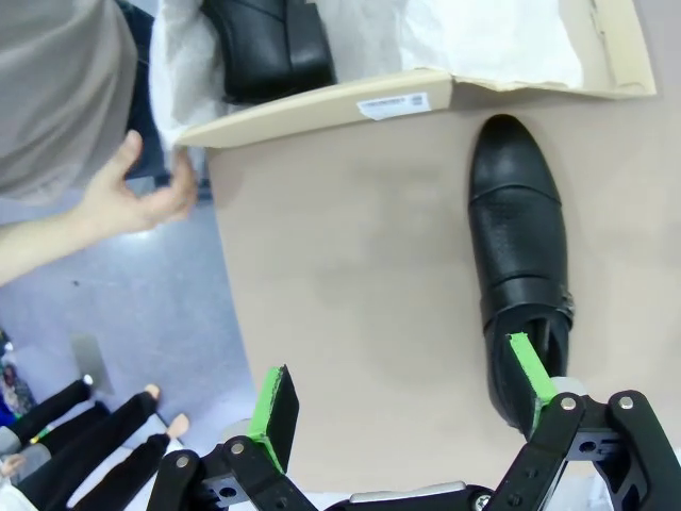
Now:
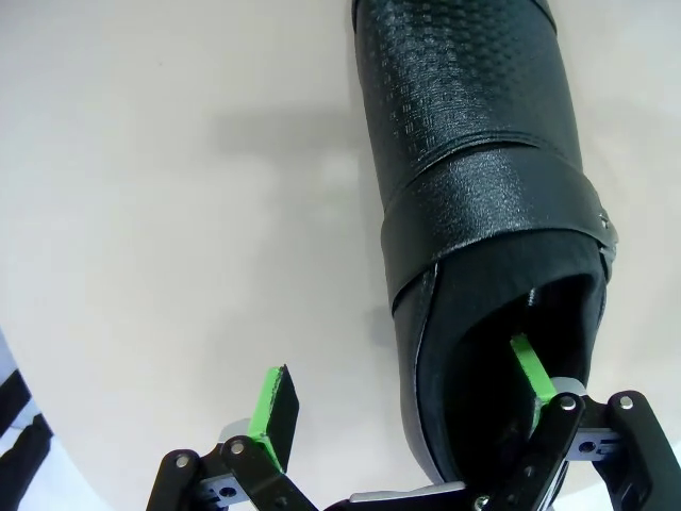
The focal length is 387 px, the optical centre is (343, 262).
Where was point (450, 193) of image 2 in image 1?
[501, 293]
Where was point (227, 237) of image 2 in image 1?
[408, 303]
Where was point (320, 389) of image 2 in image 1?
[447, 380]
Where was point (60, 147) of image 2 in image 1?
[315, 254]
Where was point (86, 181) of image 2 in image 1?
[332, 272]
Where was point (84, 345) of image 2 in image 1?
[314, 358]
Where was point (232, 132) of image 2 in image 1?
[412, 255]
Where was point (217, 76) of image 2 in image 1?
[405, 228]
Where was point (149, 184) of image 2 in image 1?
[369, 277]
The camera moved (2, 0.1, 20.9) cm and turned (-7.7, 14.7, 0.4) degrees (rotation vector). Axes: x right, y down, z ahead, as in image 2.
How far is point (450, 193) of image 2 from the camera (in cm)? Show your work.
Same point in image 1: (501, 293)
Lens distortion: too large to triangulate
Estimated depth ≈ 9.1 cm
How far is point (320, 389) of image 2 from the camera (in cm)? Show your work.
Same point in image 1: (447, 380)
Lens distortion: too large to triangulate
Estimated depth ≈ 20.7 cm
